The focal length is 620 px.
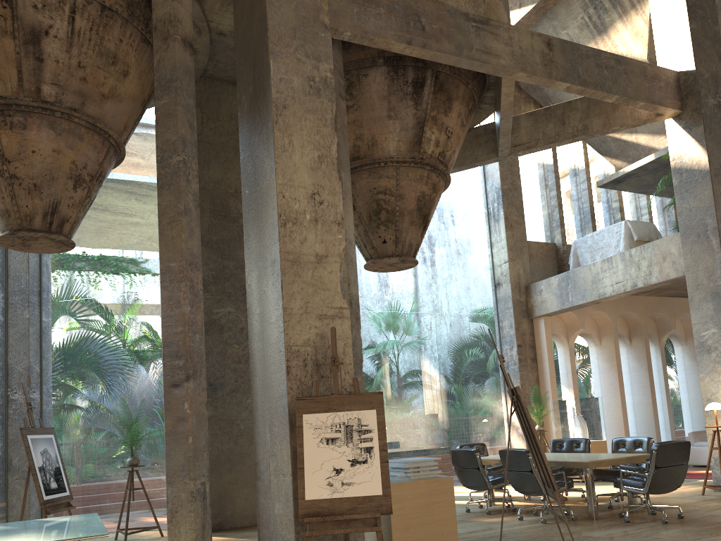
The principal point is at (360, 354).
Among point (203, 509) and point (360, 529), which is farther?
point (203, 509)

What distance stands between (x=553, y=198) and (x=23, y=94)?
10.9m

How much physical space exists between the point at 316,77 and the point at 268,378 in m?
2.79

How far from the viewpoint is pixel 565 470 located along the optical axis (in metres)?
8.95

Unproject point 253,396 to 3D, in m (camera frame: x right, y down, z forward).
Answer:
(-1.04, 0.41, 6.04)

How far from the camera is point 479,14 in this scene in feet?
26.4

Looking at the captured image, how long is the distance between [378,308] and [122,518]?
2803cm

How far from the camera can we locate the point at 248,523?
8.69 meters

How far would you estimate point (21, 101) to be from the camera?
6459 millimetres

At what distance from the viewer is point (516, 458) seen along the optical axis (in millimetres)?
7466

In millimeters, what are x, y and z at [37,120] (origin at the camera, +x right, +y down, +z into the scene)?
(-3455, -2497, 6622)

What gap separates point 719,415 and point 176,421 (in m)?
7.54

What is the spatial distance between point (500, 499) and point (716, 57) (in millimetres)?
7480

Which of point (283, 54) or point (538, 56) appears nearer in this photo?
point (283, 54)

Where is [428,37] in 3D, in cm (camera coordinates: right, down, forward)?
(82, -381, 744)

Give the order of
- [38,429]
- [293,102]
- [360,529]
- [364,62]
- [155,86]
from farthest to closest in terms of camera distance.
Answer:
[364,62] → [38,429] → [155,86] → [293,102] → [360,529]

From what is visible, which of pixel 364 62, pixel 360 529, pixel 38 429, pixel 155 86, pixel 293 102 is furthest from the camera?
pixel 364 62

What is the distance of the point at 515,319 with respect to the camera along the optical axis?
13.0 meters

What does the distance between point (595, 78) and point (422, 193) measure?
285 centimetres

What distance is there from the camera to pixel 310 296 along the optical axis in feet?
17.6

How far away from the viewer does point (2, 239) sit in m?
7.01

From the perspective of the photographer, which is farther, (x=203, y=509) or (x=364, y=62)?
(x=364, y=62)

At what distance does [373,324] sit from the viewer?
53.2m
